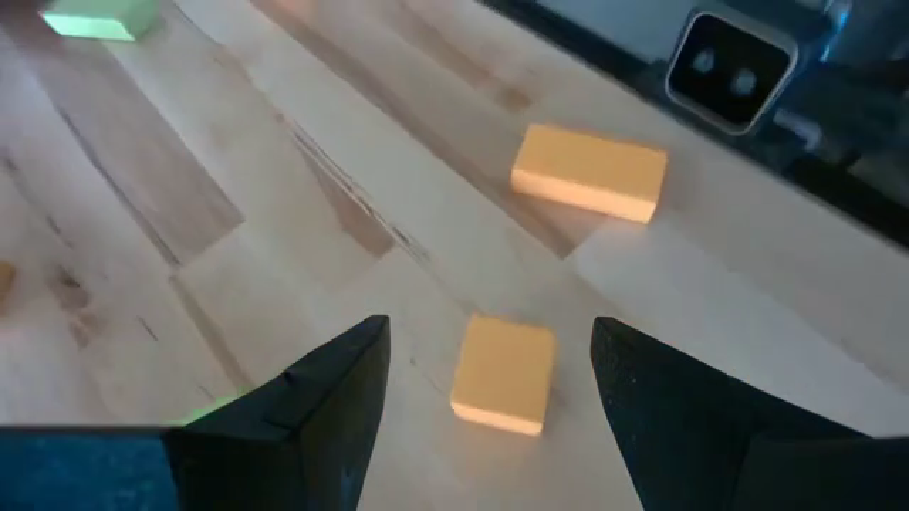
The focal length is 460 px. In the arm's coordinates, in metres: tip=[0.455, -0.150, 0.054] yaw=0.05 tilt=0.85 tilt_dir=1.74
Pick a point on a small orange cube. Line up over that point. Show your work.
Small orange cube: pixel (503, 372)
Spot straight below the gripper: (507, 380)
Gap right in the picture ≈ -0.002 m
Gap up in the picture ≈ 0.002 m
Picture right, in the arm's axes = (cos(yaw), sin(yaw)) = (cos(0.05), sin(0.05)) = (0.999, 0.050)
Picture up, in the arm's axes = (-sin(yaw), cos(yaw)) = (-0.050, 0.999)
Move = gap right × picture right + gap up × picture up = -0.002 × (0.999, 0.050) + 0.002 × (-0.050, 0.999) = (-0.002, 0.002) m
New position = tip + move = (0.455, -0.150) + (-0.002, 0.002) = (0.453, -0.148) m
Distance to move = √((-0.002)² + 0.002²) = 0.003 m
Lined up already (within 0.02 m)? 0.003 < 0.02, so yes
